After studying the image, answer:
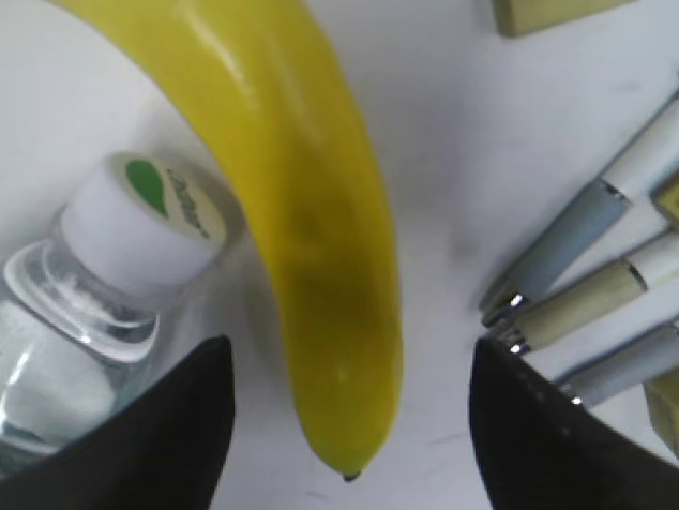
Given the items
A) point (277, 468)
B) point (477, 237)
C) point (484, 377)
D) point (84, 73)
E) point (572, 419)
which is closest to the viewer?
point (572, 419)

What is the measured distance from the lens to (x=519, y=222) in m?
0.166

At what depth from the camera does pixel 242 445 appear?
19.6cm

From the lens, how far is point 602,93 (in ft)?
0.495

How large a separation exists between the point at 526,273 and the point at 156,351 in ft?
0.398

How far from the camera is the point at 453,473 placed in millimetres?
214

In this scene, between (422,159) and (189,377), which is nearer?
(189,377)

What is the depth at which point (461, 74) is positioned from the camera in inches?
5.69

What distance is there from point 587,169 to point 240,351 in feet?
0.408

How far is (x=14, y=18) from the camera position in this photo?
128 mm

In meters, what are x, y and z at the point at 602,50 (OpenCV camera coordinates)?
(0.073, -0.057, 0.146)

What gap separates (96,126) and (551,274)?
13.9 centimetres

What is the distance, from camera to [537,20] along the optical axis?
0.430 ft

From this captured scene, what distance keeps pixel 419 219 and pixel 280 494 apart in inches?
4.87

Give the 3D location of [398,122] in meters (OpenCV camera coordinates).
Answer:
(0.017, -0.038, 0.149)

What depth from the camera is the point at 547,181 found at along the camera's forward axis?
161 millimetres

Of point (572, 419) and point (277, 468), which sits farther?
point (277, 468)

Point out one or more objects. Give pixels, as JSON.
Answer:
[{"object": "banana", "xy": [319, 212]}]
